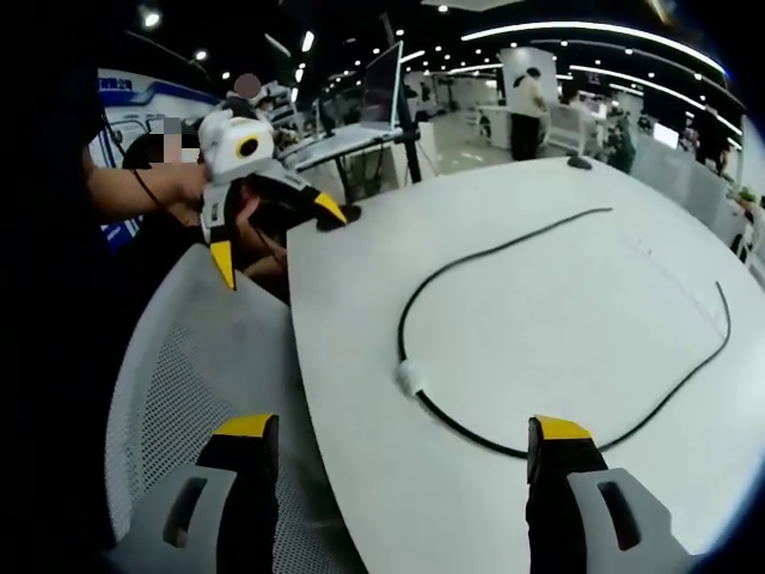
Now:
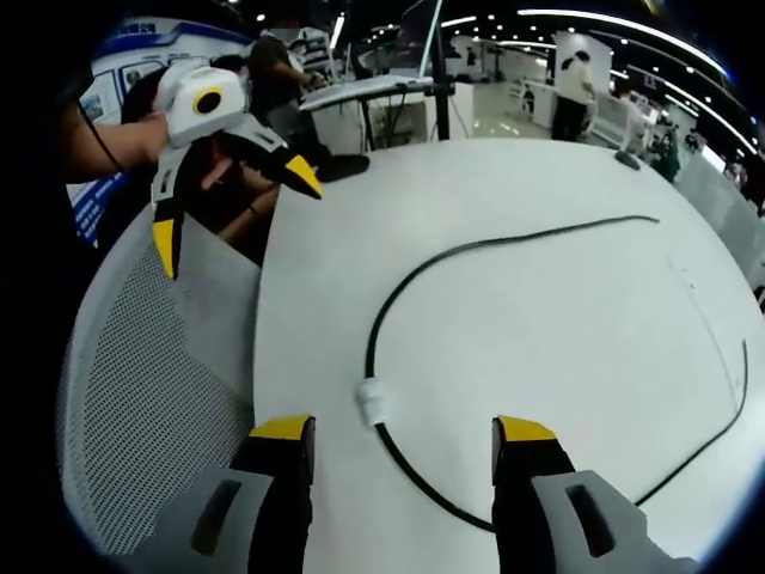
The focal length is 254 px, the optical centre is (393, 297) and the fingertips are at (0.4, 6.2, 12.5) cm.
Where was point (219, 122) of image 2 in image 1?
[253, 165]
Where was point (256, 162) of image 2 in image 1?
[288, 199]
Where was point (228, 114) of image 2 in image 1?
[261, 158]
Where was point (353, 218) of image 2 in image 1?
[360, 255]
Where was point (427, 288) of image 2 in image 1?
[434, 297]
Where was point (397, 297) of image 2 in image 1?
[412, 305]
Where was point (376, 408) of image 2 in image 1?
[414, 380]
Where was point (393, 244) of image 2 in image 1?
[395, 271]
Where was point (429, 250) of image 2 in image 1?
[428, 269]
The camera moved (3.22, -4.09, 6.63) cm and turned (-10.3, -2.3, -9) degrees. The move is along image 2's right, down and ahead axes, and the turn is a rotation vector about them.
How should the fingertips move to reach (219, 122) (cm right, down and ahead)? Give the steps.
In image 1: (253, 165)
Lens distortion: too large to triangulate
Depth ~ 14.3 cm
Right of the camera ~ -15.4 cm
Down from the camera ~ -15.5 cm
From the fingertips = (right, down, depth) - fingertips = (-15.4, -15.5, 14.3) - (0.4, 6.2, 12.5) = (-15.8, -21.7, 1.8) cm
Is that point where the fingertips would close? no
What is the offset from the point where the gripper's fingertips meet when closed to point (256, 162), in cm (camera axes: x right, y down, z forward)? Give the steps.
In image 1: (288, 199)
Lens distortion: too large to triangulate
Depth ~ 19.1 cm
Right of the camera ~ -13.1 cm
Down from the camera ~ -12.9 cm
From the fingertips = (right, down, depth) - fingertips = (-13.1, -12.9, 19.1) - (0.4, 6.2, 12.5) = (-13.5, -19.1, 6.6) cm
Is that point where the fingertips would close? no
